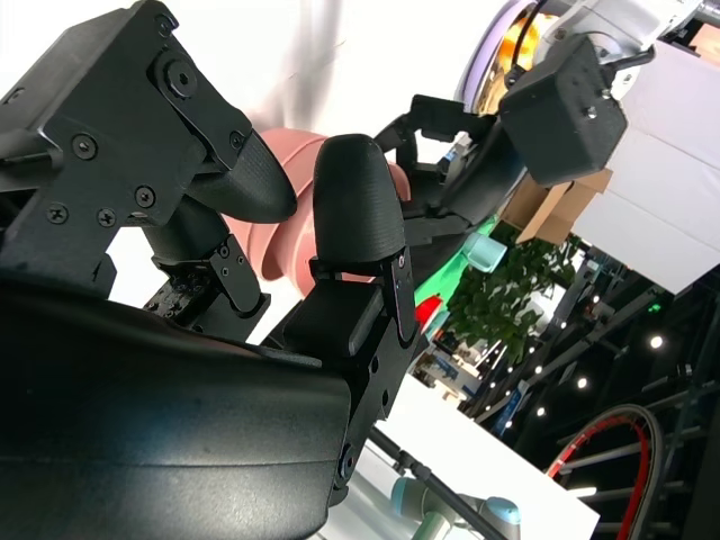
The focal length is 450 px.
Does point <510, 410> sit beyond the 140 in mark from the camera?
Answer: yep
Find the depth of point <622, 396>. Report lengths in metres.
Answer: about 4.304 m
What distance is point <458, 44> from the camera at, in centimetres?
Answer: about 57.8 cm
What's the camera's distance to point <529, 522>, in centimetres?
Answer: about 224.7 cm
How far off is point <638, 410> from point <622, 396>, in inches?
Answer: about 27.4 in
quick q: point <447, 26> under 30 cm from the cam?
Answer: nope
